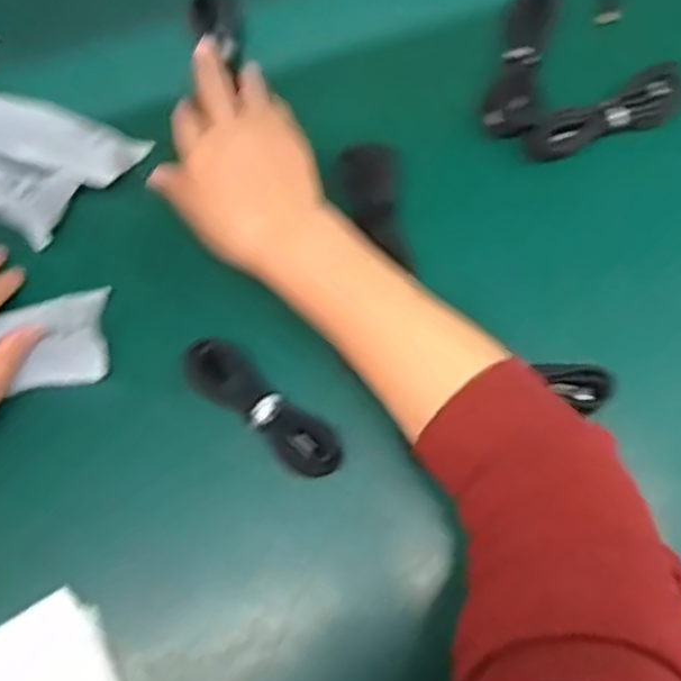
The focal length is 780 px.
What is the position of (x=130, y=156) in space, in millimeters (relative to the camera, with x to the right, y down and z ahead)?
(-142, -124, 528)

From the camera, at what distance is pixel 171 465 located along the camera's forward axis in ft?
1.613

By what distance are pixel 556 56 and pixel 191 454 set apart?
365 millimetres

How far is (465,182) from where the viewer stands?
1.695 feet

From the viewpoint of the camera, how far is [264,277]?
0.471 meters

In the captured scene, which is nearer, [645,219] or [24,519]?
[24,519]

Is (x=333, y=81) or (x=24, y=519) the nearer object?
(x=24, y=519)

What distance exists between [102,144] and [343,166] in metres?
0.160

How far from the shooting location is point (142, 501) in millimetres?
488

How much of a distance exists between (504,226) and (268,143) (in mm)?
165

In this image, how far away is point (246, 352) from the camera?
495 millimetres

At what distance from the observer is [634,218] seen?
1.735ft

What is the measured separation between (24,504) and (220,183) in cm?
23.3

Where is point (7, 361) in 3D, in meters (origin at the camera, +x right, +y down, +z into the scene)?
(-0.203, 0.013, 0.478)

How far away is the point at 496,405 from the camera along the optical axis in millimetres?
376

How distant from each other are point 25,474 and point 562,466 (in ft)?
1.075

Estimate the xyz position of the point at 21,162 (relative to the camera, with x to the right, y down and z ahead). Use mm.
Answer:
(-212, -119, 521)

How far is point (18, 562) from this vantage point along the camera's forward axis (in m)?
0.479

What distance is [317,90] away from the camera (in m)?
0.543

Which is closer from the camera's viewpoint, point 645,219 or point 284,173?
point 284,173
